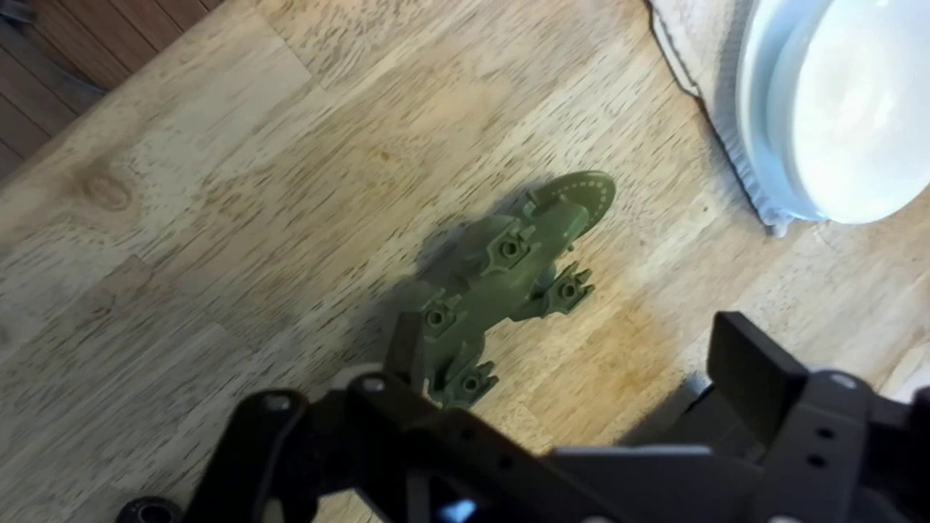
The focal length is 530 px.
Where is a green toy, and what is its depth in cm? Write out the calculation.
Location: (495, 282)
Endpoints: (465, 229), (546, 315)
Apparent span = sqrt((546 - 465)^2 + (315 - 229)^2) = 118 px
Actual span: about 5.0 cm
Depth = focal length * actual span / apparent span = 530 * 5.0 / 118 = 22.5 cm
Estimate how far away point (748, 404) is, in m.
0.139
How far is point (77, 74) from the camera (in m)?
0.958
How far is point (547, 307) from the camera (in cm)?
22.4
